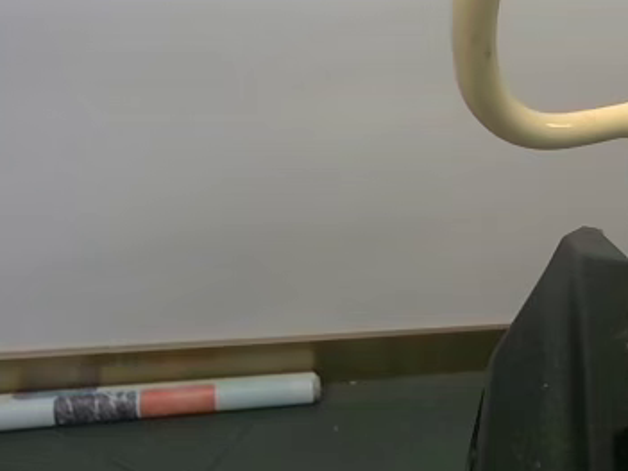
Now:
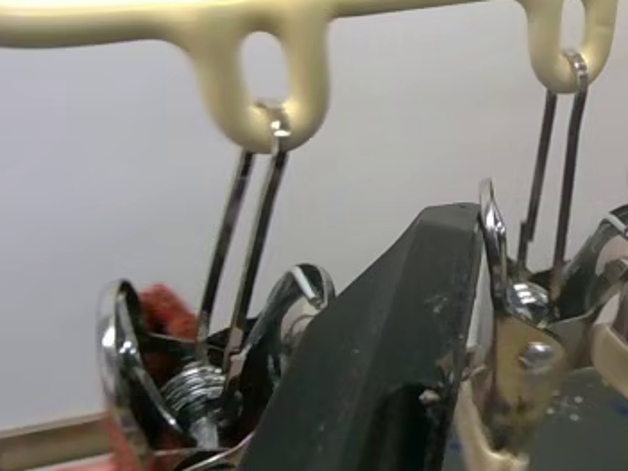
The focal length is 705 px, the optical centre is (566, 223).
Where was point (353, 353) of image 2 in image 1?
on the gripper
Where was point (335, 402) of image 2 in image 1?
on the gripper
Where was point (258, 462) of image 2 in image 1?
on the gripper
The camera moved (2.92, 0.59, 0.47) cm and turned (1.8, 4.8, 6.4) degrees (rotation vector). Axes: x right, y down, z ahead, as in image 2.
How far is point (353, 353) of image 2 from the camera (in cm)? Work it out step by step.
In image 1: it moves with the camera, so can't triangulate
Estimated depth ≈ 6.7 cm
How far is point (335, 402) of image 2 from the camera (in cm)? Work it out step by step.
In image 1: it moves with the camera, so can't triangulate
Estimated depth ≈ 6.2 cm
